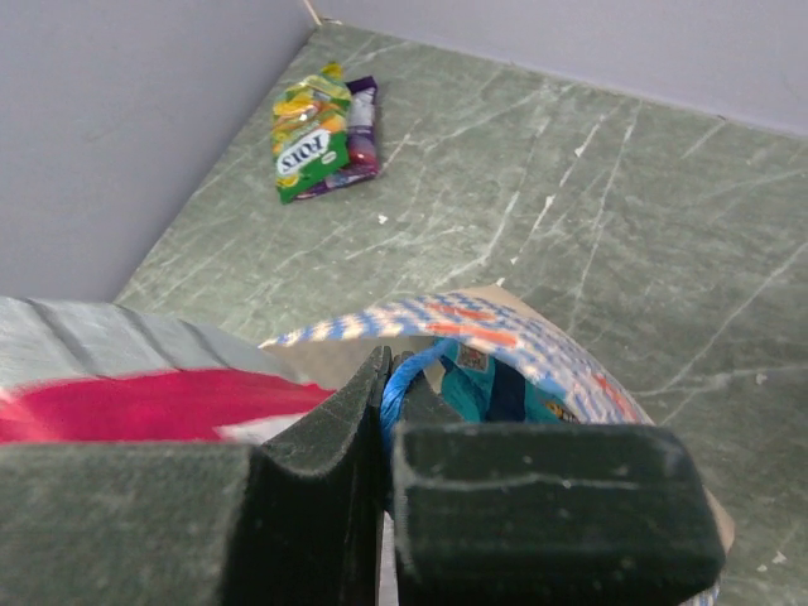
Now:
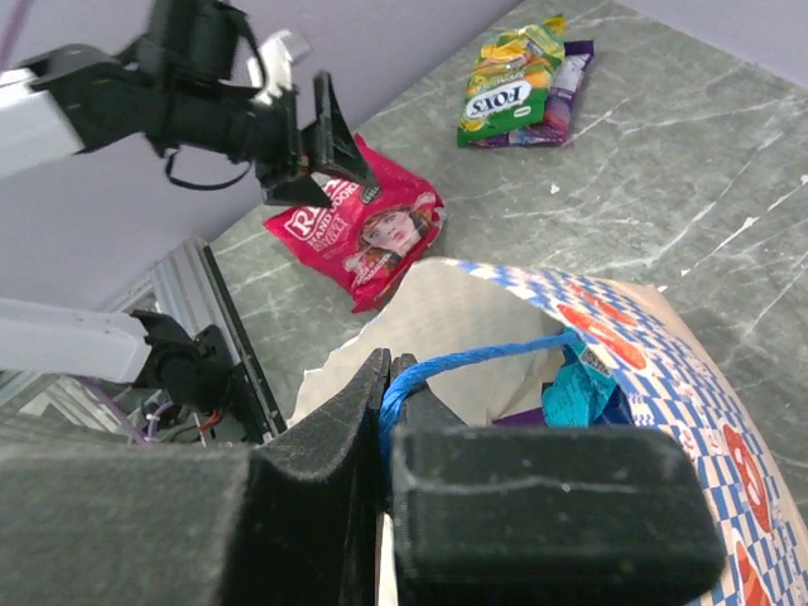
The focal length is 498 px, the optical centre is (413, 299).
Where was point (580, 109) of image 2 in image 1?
[381, 139]
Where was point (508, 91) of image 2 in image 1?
[309, 142]
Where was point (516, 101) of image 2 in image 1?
[320, 149]
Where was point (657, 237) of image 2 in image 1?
[482, 237]
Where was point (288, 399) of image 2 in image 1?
hidden
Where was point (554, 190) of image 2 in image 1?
[383, 219]
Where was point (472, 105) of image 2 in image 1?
[282, 162]
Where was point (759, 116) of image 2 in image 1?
[528, 108]
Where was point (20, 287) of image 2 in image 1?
out of view
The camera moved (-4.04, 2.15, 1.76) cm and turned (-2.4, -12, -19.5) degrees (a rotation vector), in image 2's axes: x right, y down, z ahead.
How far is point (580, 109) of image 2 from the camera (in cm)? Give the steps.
Match in image 1: (381, 139)
Lens distortion: small
Without the rotation = (381, 139) rotated by (2.4, 12, 19.5) degrees = (545, 129)
Parallax in x = 545 − 580 = -35 px
Pixels from centre = 545 − 413 = 132 px
Depth = (focal length × move right − pixels from centre × move ahead) / parallax = (498 × (-4.04) − 132 × 1.76) / (-35) = (-2011.92 − 232.32) / (-35) = -2244.24 / (-35) = 64.1 cm
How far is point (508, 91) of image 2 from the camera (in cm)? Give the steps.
Match in image 1: (309, 142)
Lens distortion: small
Without the rotation = (309, 142) rotated by (2.4, 12, 19.5) degrees = (474, 112)
Parallax in x = 474 − 508 = -34 px
Pixels from centre = 474 − 413 = 61 px
Depth = (focal length × move right − pixels from centre × move ahead) / parallax = (498 × (-4.04) − 61 × 1.76) / (-34) = (-2011.92 − 107.36) / (-34) = -2119.28 / (-34) = 62.3 cm
